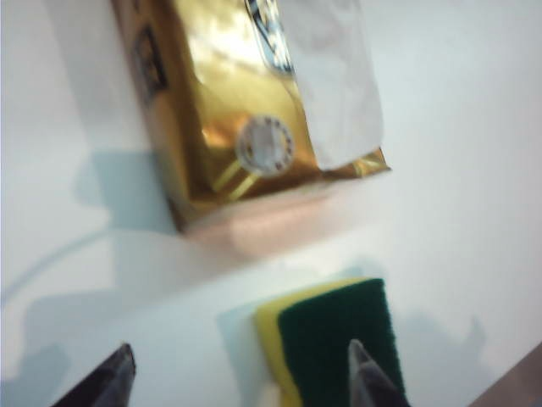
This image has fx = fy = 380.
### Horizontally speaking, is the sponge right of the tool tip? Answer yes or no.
yes

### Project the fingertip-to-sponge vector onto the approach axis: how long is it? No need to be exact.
3 inches

